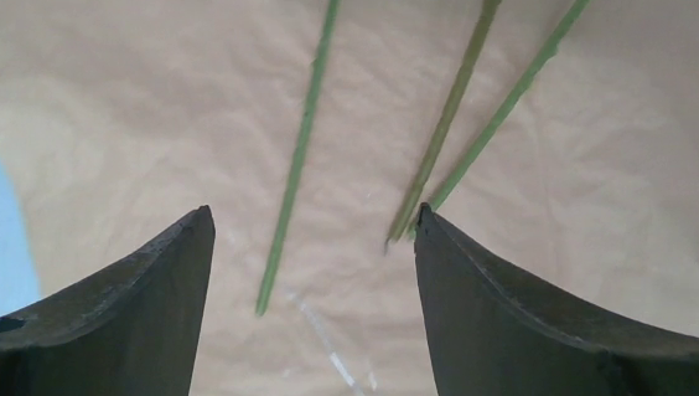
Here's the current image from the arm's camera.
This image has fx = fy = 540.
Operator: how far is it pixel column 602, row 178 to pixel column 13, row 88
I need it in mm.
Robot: 290 millimeters
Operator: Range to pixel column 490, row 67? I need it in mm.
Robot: 244 millimeters
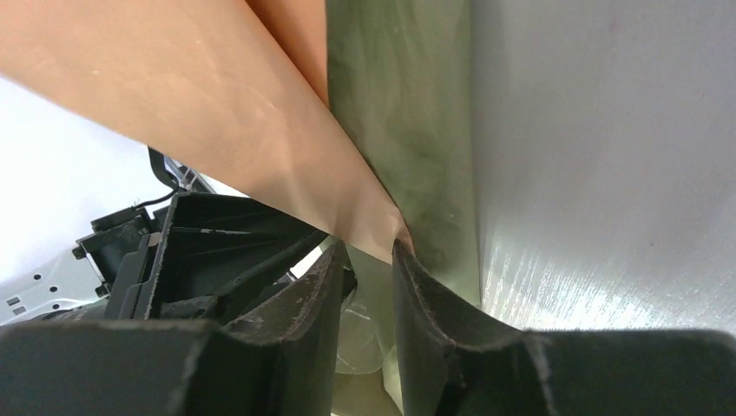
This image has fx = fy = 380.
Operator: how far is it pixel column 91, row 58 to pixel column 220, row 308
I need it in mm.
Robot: 92 millimeters
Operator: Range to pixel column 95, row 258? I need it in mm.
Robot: 392 millimeters
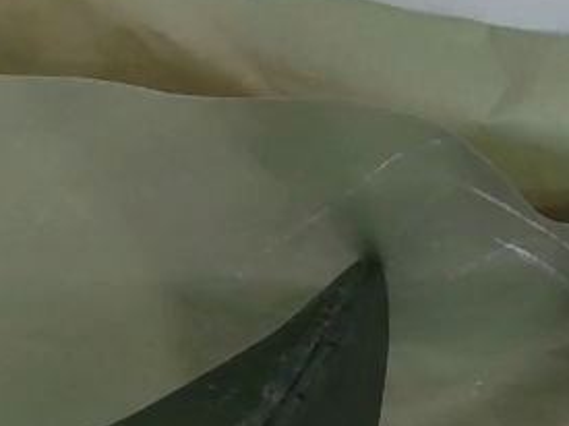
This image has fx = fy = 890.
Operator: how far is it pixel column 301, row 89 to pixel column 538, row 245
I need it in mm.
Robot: 44 millimeters
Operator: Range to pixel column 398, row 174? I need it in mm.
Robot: 135 millimeters
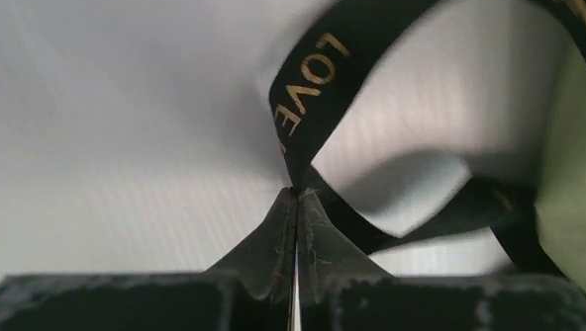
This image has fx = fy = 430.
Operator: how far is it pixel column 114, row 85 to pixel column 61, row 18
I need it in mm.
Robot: 23 millimeters
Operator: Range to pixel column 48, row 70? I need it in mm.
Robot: 123 millimeters
